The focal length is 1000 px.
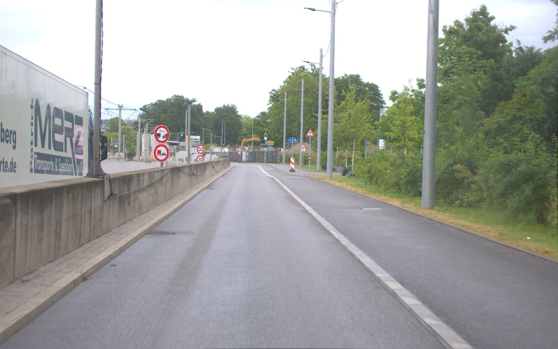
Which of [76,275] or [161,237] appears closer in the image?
[76,275]

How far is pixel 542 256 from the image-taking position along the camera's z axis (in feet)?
45.4

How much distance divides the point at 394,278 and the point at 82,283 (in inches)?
140

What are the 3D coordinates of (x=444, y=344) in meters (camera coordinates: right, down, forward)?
(1.34, 1.38, 7.96)

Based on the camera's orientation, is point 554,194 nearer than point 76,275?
No

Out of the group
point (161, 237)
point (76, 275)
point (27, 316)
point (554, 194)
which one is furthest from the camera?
point (554, 194)

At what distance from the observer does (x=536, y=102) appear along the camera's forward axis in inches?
1340

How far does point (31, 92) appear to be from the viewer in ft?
61.0

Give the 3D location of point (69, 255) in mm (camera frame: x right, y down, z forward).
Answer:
(-2673, 1085, 12829)

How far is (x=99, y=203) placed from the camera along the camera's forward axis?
15.4m

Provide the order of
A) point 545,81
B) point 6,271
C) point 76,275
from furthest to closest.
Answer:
point 545,81
point 76,275
point 6,271

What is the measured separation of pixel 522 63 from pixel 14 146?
78.2 ft

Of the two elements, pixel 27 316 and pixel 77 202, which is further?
pixel 77 202

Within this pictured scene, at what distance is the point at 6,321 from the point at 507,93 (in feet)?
101

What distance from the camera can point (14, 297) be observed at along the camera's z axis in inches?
366

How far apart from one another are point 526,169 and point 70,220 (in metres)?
12.2

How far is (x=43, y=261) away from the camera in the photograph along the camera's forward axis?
11624mm

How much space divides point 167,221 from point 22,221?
10.4 meters

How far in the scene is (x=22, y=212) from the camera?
10476 mm

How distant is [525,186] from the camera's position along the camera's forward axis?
73.2 feet

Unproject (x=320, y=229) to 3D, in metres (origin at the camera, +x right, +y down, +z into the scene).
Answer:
(0.84, 1.13, 19.25)

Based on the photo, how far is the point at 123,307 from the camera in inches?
374

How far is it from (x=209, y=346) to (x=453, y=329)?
6.78 ft
